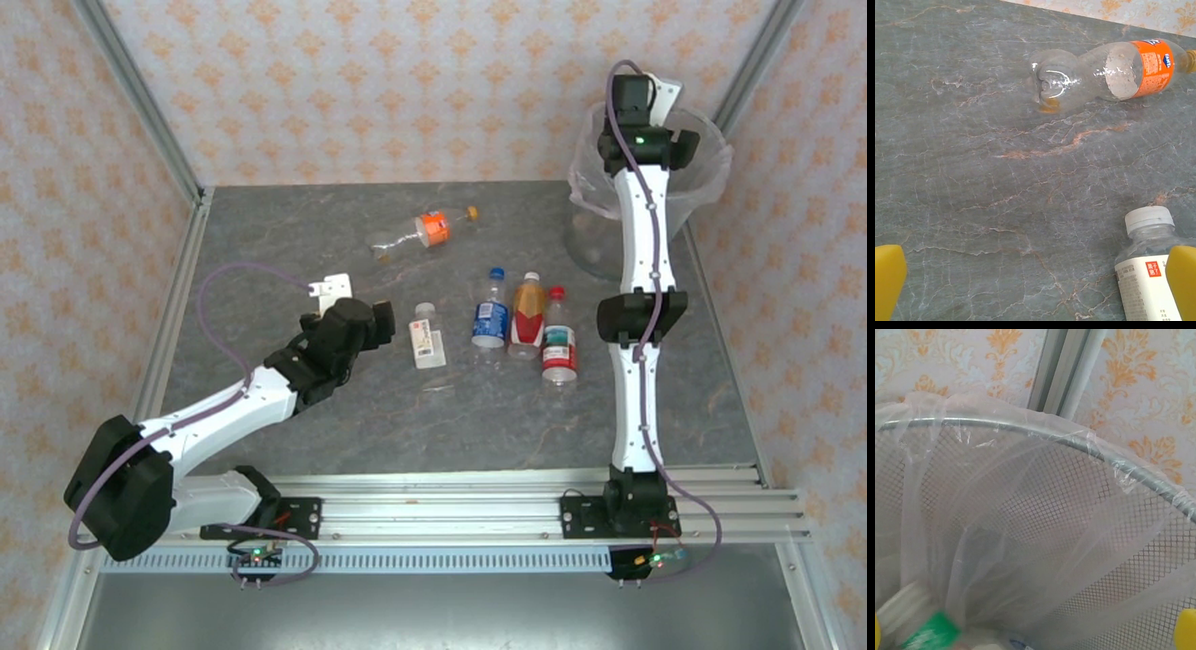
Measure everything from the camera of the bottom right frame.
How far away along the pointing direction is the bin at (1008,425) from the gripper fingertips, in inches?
4.0 inches

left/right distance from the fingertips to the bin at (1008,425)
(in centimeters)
Left: 1.0 centimeters

